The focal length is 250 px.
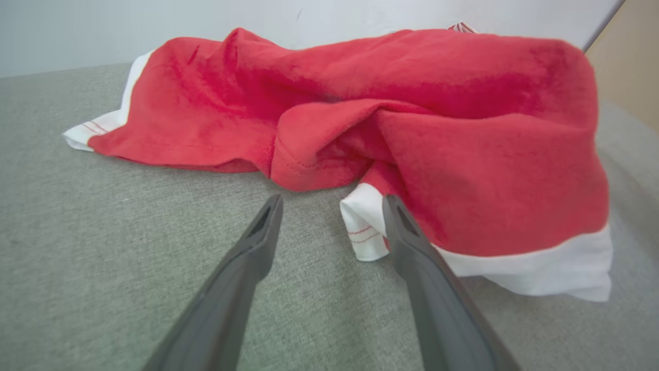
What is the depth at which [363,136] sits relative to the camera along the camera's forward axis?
13.4 centimetres

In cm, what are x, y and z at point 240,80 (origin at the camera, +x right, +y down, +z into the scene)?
(-5.4, -6.1, 15.8)

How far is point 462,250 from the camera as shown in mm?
107

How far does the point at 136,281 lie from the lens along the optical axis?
104 mm

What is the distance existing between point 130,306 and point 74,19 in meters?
0.399

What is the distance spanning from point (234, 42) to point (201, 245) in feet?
0.412

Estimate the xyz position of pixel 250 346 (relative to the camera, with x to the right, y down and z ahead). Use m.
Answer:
(-0.030, 0.066, 0.098)

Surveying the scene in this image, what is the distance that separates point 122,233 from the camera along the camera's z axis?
0.114 m

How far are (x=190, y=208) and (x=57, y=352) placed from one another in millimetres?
72

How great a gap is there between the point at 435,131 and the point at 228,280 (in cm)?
9.4

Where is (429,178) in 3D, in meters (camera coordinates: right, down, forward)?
(0.044, 0.000, 0.108)

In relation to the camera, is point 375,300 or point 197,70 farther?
point 197,70

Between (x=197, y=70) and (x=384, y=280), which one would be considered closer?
(x=384, y=280)

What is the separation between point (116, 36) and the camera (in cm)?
32.9

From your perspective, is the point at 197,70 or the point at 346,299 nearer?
the point at 346,299

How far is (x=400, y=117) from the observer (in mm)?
113

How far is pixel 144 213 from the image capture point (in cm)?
12.3

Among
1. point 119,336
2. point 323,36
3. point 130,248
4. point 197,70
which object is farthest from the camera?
point 323,36

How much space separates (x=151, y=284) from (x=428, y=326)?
10.8 cm

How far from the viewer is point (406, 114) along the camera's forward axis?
11.4cm

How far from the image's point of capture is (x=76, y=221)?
114mm

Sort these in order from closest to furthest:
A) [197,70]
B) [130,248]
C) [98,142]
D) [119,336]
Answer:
[119,336]
[130,248]
[98,142]
[197,70]

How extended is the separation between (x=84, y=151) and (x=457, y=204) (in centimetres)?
19.9
